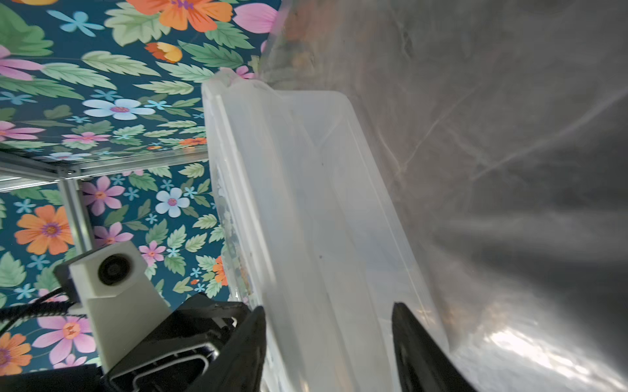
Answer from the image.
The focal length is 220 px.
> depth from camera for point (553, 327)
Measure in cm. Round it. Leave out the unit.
8
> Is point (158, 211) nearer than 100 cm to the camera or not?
yes
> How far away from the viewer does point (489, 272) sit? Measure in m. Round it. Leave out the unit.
0.09
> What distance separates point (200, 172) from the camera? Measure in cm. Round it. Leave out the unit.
74
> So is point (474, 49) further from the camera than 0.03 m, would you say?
yes
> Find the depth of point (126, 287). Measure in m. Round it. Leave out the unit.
0.16
